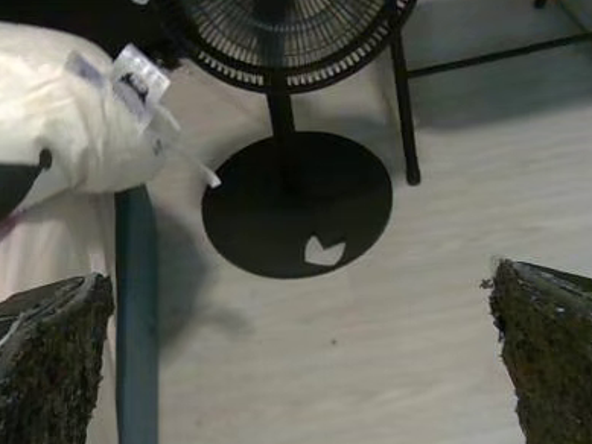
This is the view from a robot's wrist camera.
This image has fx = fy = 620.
Q1. Of point (457, 142) and point (324, 72), which sits deeper in the scene?
A1. point (457, 142)

Q2. i need the depth for point (98, 253)
Write numbers in words.
A2. twenty-five inches

Q3. Which sits closer to the camera, point (489, 169) or point (90, 61), in this frame?
A3. point (90, 61)

Q4. Along the viewing direction, how far away is point (17, 248)? Write numbers in words.
A4. twenty inches

Q5. Can you tell how far point (102, 119) is from the camera? Write numbers in words.
A5. twenty-two inches

